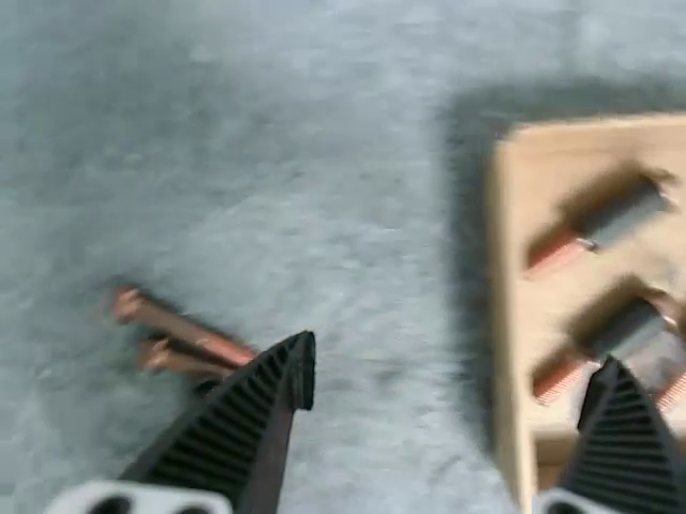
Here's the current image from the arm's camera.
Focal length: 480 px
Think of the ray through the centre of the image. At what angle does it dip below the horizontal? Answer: roughly 84 deg
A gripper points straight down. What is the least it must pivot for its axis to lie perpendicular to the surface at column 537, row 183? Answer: roughly 1 deg
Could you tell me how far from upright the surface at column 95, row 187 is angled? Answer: roughly 90 deg
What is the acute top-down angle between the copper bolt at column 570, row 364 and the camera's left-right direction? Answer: roughly 47 deg
